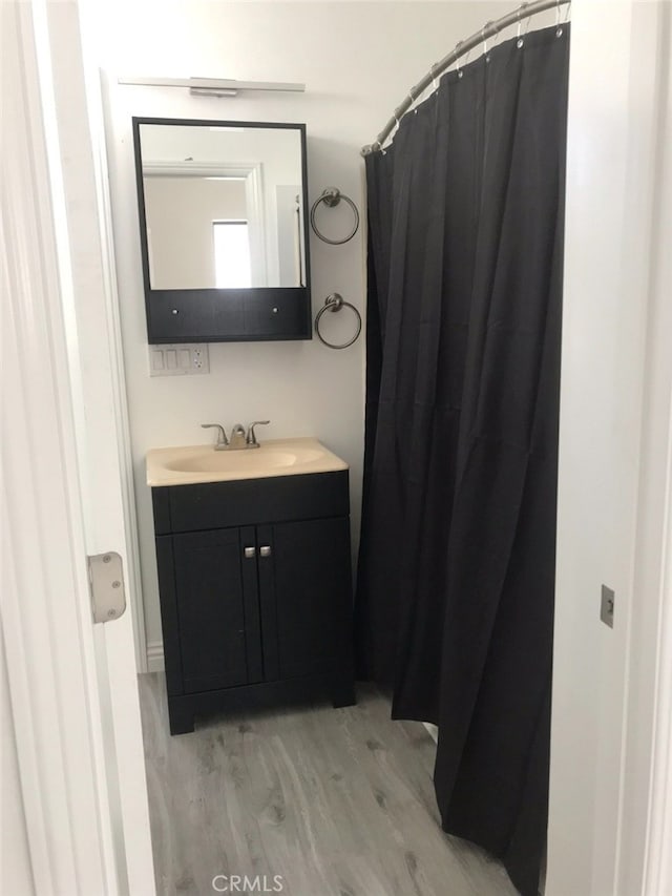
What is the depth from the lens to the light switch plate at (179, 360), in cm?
237.5
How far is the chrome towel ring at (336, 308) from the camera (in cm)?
246.5
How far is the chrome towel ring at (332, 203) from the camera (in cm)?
239.5
